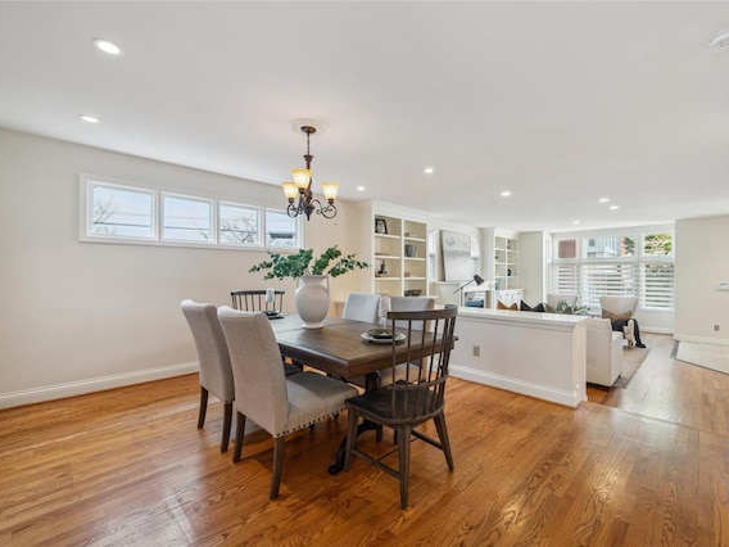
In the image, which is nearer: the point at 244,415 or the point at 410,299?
the point at 244,415

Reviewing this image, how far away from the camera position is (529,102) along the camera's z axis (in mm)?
2272

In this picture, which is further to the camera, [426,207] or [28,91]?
[426,207]

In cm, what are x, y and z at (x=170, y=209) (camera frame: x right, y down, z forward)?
(-220, -72, 397)

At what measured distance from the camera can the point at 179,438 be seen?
2536 millimetres

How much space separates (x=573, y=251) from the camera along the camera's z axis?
28.8ft

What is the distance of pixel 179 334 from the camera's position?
3989 millimetres

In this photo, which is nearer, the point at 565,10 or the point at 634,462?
the point at 565,10

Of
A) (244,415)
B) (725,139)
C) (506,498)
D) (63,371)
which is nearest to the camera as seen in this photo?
(506,498)

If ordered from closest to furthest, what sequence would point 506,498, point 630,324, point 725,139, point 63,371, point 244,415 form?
point 506,498, point 244,415, point 725,139, point 63,371, point 630,324

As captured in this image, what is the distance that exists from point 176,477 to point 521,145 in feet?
12.0

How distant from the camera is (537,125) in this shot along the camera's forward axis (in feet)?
8.58

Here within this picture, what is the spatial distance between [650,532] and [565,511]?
35 centimetres

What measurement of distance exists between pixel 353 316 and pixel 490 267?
5.78 meters

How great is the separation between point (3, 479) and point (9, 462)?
0.23 metres

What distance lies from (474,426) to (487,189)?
10.8 feet

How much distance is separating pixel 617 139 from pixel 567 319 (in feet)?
5.37

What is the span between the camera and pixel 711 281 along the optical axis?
611cm

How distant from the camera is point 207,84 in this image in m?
2.21

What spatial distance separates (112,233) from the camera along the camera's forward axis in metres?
3.64

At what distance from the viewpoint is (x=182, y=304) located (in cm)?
242

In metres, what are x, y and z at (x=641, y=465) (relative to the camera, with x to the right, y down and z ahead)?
(1.74, 1.20, 2.02)

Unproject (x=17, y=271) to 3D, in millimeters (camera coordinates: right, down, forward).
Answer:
(-3051, -16, 3148)
